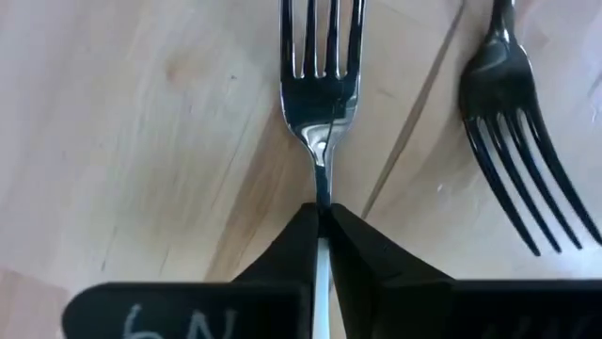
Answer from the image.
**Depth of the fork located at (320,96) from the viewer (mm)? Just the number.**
90

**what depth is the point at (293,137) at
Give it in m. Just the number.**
0.09

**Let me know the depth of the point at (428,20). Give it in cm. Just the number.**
9

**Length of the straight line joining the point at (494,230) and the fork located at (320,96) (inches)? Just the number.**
3

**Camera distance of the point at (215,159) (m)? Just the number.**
0.10

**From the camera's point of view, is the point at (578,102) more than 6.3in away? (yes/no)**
no

